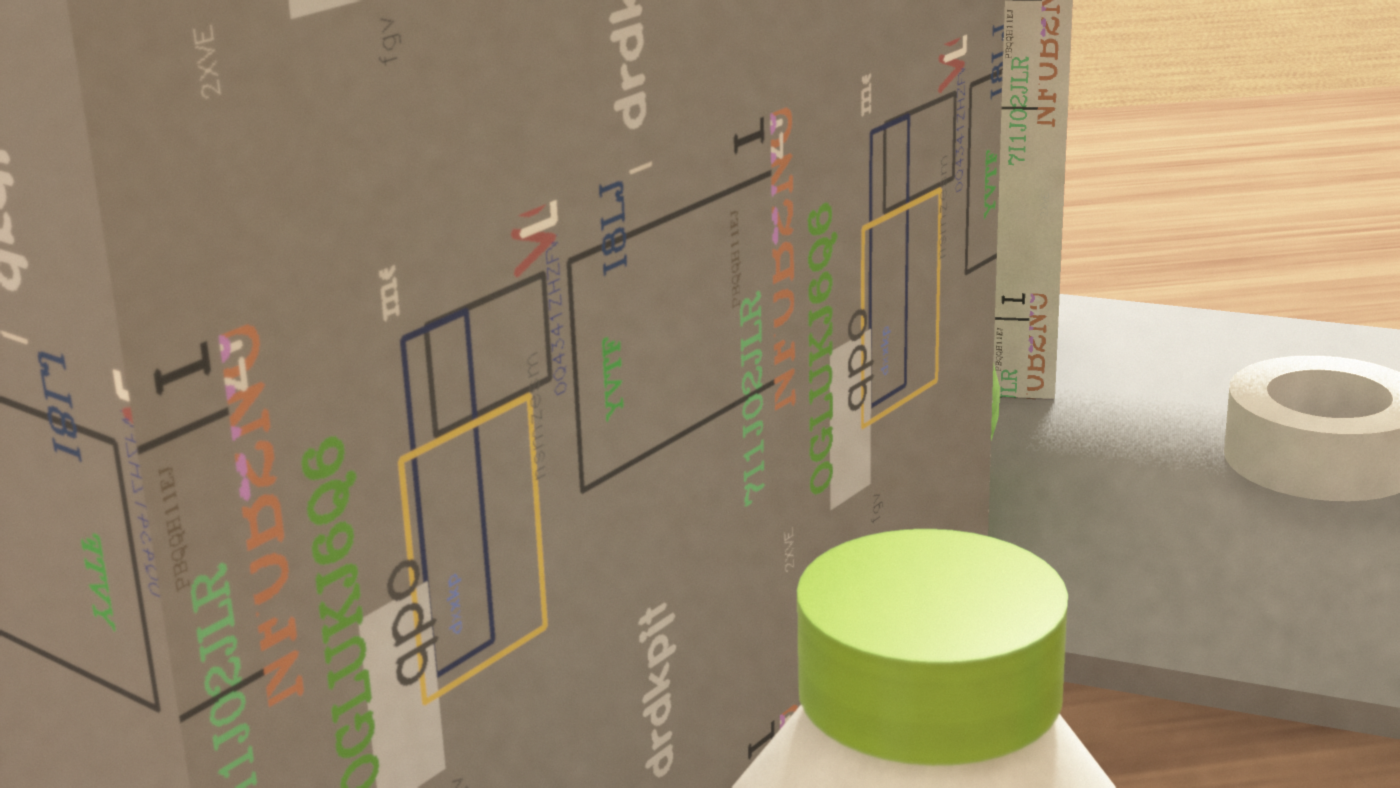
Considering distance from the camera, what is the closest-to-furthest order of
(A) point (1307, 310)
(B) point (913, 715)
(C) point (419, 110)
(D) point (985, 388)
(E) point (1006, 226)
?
(B) point (913, 715), (C) point (419, 110), (D) point (985, 388), (E) point (1006, 226), (A) point (1307, 310)

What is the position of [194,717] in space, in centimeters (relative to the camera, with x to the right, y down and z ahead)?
(-6.2, 4.0, 24.9)

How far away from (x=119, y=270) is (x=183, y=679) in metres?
0.05

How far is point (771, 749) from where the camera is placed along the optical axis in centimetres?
23.8

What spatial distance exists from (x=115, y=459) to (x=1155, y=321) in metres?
0.45

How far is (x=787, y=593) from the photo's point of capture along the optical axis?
35.6 centimetres

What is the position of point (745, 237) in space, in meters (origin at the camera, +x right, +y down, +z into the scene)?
(0.007, -0.025, 0.321)

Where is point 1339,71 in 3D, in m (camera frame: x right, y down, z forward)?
(1.382, -0.697, 4.351)

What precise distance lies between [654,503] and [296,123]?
0.10 meters

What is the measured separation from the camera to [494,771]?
300 mm

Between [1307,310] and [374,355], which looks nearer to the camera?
[374,355]

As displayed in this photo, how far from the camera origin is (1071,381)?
0.59m

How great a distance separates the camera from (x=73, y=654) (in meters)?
0.26

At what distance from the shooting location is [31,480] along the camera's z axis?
0.25 metres

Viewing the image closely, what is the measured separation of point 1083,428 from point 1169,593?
94mm

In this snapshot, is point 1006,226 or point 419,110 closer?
point 419,110

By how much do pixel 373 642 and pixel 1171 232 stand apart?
51.6 centimetres

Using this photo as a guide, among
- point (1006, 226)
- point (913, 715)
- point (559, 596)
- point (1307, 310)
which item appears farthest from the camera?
point (1307, 310)

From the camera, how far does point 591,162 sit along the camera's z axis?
0.29 metres

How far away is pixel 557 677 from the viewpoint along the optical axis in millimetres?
307

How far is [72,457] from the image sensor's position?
242 millimetres

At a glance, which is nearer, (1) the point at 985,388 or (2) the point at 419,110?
(2) the point at 419,110

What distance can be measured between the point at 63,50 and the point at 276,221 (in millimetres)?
35
